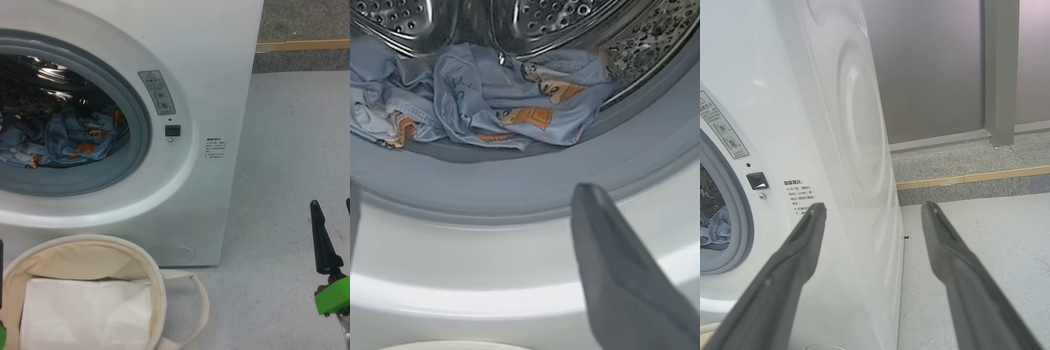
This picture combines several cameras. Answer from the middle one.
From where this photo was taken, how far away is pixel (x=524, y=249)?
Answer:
Pixel (x=524, y=249) sits about 394 millimeters away.
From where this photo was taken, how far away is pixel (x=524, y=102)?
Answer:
Pixel (x=524, y=102) sits about 409 millimeters away.
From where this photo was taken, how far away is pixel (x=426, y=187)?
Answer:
Pixel (x=426, y=187) sits about 367 millimeters away.
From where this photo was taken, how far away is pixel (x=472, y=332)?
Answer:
Pixel (x=472, y=332) sits about 419 millimeters away.
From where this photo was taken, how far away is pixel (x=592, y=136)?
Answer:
Pixel (x=592, y=136) sits about 386 millimeters away.
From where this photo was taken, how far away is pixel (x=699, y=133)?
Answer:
Pixel (x=699, y=133) sits about 329 millimeters away.
